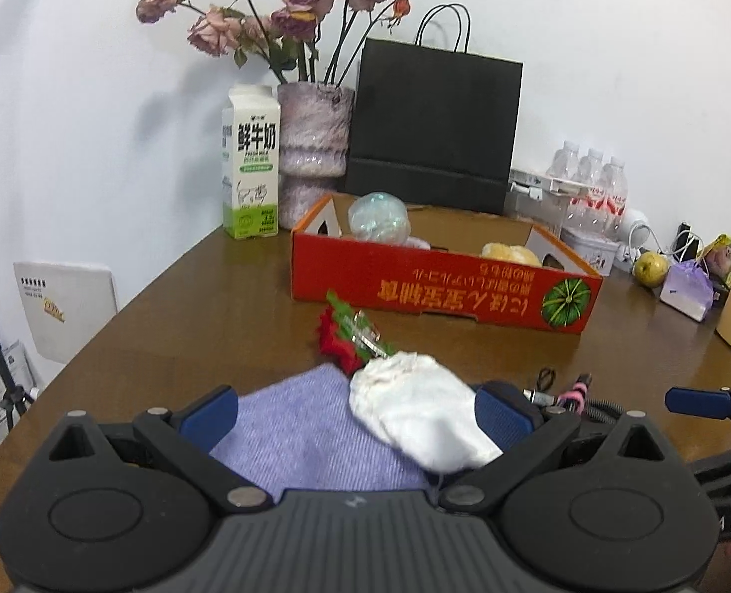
What distance separates the spot at pixel <312, 38> from the camera?
16.3 inches
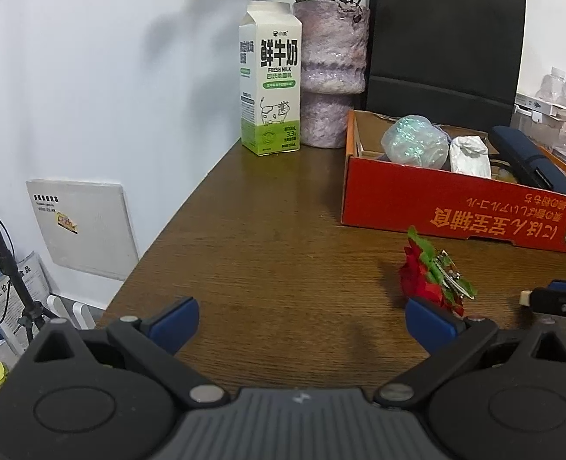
What distance separates the spot at pixel <163, 234> from the camera?
11.6 inches
